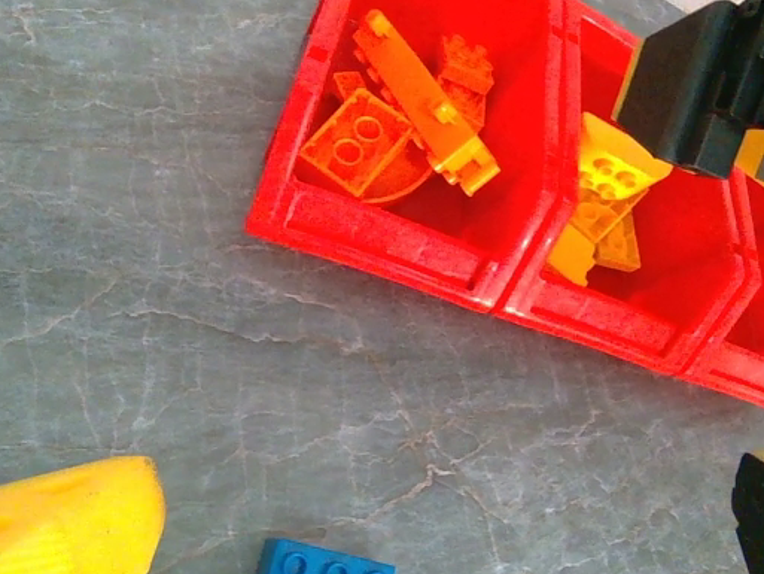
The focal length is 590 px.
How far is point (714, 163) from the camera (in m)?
0.21
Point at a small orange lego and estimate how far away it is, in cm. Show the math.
Position in the image: (465, 64)
Edge pixels: (440, 52), (492, 74)
Size in pixels = √((492 - 440)² + (74 - 52)²) = 56 px
Actual size ≈ 3.3 cm
Distance from the camera = focal length × actual size / size in pixels = 590 × 3.3 / 56 = 34.8 cm
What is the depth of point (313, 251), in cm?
25.2
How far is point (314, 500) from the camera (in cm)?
23.8
